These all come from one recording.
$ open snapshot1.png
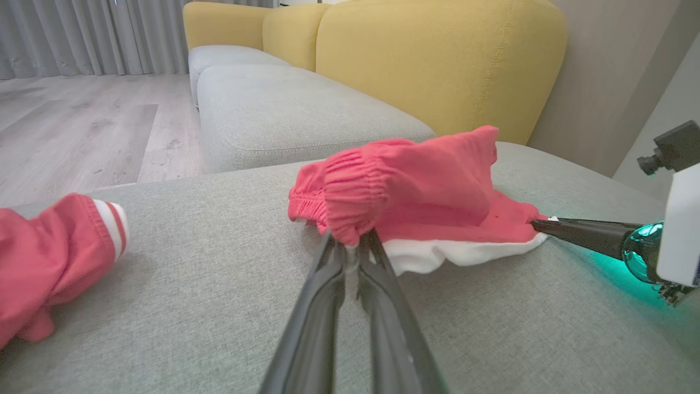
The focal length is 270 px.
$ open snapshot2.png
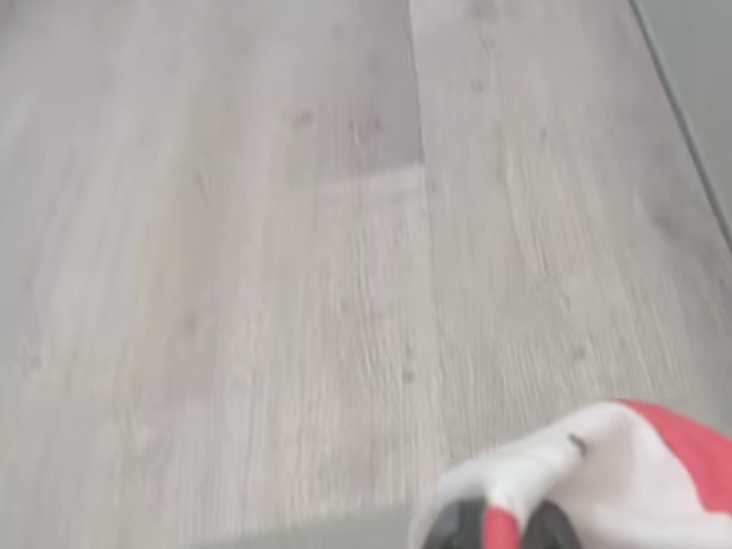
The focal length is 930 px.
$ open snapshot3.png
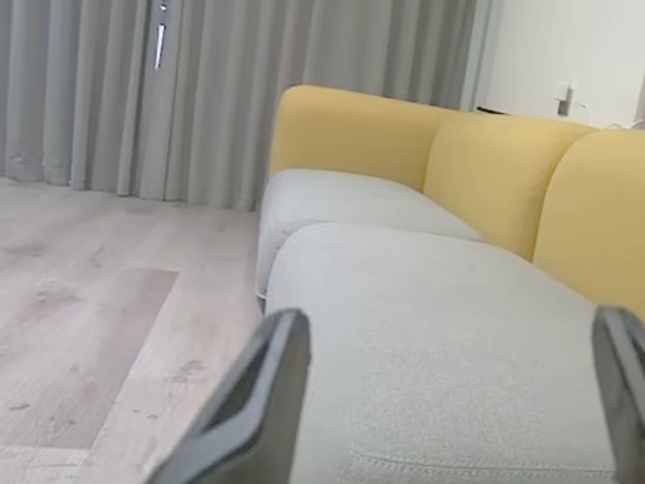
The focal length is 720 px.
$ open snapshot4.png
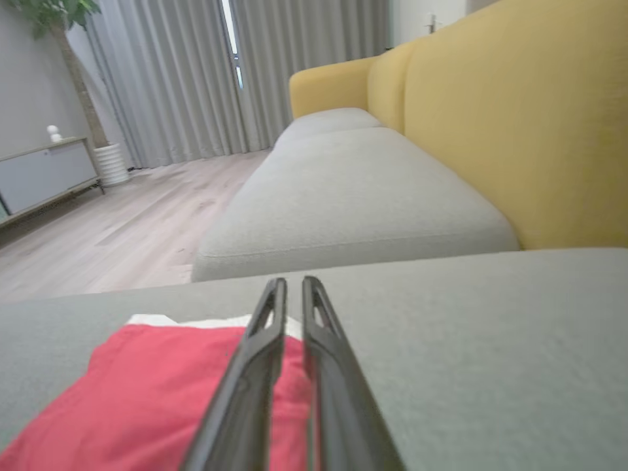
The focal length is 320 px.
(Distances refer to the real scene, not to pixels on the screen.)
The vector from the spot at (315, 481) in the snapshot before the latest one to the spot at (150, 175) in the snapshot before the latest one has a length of 3187 millimeters.
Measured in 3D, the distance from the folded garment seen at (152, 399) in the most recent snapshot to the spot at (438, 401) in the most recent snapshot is 171 millimeters.
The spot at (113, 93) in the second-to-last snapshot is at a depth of 3601 millimeters.
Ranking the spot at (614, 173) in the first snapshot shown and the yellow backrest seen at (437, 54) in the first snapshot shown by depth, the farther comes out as the spot at (614, 173) in the first snapshot shown.
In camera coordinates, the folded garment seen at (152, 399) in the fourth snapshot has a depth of 168 millimeters.
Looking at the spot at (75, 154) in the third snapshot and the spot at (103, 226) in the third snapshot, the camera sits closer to the spot at (103, 226) in the third snapshot.
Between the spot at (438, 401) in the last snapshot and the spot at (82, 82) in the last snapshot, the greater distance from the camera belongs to the spot at (82, 82) in the last snapshot.
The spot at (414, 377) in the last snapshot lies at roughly 215 millimeters from the camera.
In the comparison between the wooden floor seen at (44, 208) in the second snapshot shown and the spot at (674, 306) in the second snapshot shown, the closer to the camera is the spot at (674, 306) in the second snapshot shown.
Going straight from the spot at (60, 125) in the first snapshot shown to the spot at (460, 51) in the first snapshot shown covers 2004 millimeters.
